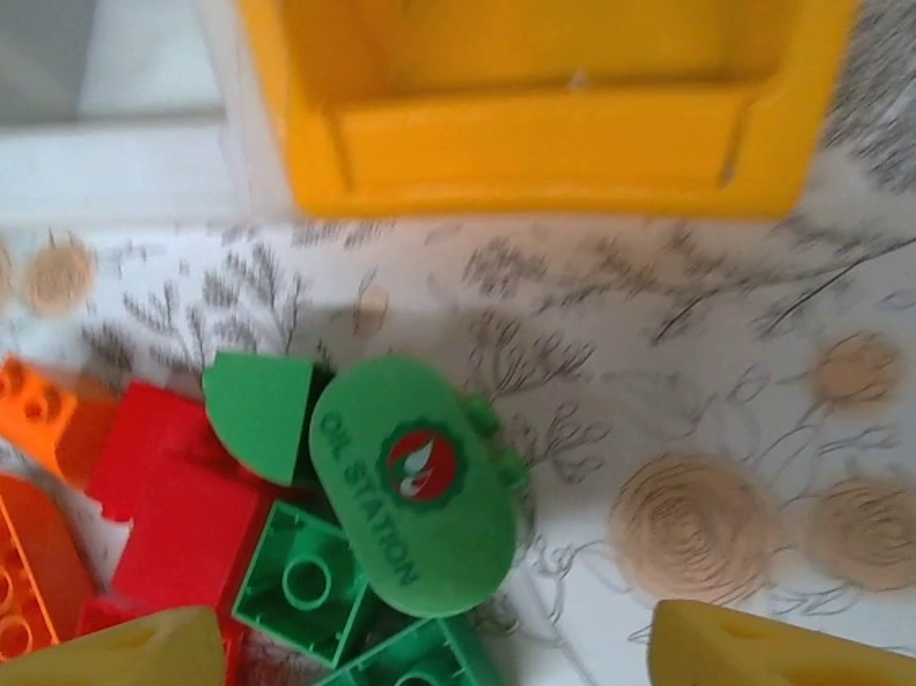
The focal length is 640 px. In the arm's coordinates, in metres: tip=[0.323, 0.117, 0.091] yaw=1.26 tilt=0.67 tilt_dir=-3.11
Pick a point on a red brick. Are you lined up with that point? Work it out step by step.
Red brick: pixel (180, 505)
Going straight down, the gripper lands at: (492, 592)
Error right in the picture ≈ -0.080 m
Error up in the picture ≈ 0.020 m
Picture right, in the arm's axes = (cos(yaw), sin(yaw)) = (cos(1.26), sin(1.26)) = (0.306, 0.952)
Picture up, in the arm's axes = (-sin(yaw), cos(yaw)) = (-0.952, 0.306)
Move = error right × picture right + error up × picture up = -0.080 × (0.306, 0.952) + 0.020 × (-0.952, 0.306) = (-0.044, -0.070) m
Target = tip + move = (0.323, 0.117) + (-0.044, -0.070) = (0.279, 0.047) m
Distance to move = √((-0.044)² + (-0.070)²) = 0.083 m
Lined up (within 0.02 m)? 0.083 ≥ 0.02, so no
